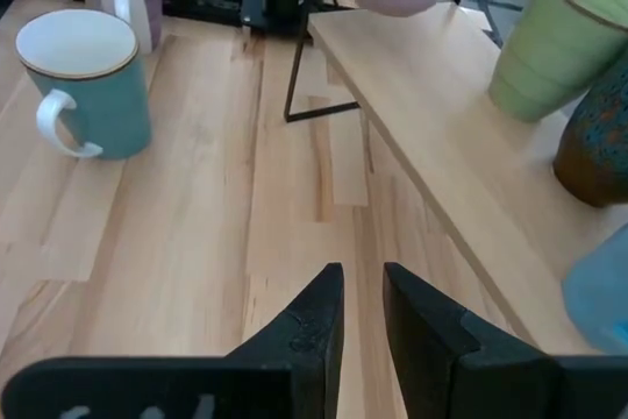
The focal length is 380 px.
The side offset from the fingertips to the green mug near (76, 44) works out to 23 cm left.
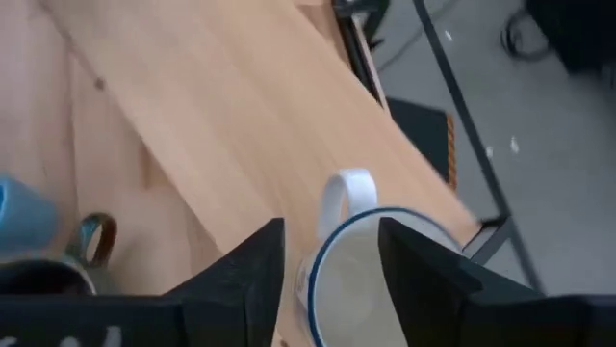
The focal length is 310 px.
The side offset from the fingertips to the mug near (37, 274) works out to 23 cm left.
